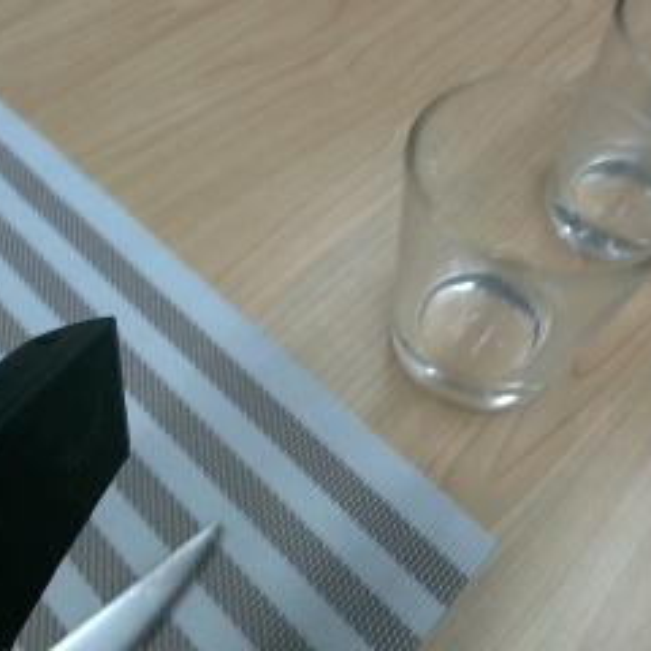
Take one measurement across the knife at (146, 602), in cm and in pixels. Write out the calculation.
Physical size ≈ 1.2 cm
Edges: (133, 586), (160, 620)
Apparent size = √((160 - 133)² + (620 - 586)²) = 43 px
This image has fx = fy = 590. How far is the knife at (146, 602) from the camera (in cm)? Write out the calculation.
Depth = focal length × physical size / apparent size = 590 × 1.2 / 43 = 16.5 cm
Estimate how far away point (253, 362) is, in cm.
21.2
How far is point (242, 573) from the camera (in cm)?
17.5
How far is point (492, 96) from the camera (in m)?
0.171
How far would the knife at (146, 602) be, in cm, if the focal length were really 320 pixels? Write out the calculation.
Depth = focal length × physical size / apparent size = 320 × 1.2 / 43 = 8.9 cm
